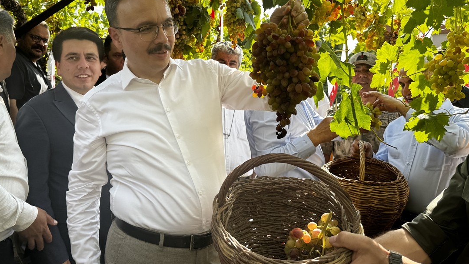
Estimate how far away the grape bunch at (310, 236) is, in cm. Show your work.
Edges: (285, 253), (339, 227)
True size: about 23.4 cm
Apparent size = sqrt((339 - 285)^2 + (253 - 227)^2) = 60 px
Focal length: about 390 px
Depth = focal length * true size / apparent size = 390 * 23.4 / 60 = 152.1 cm
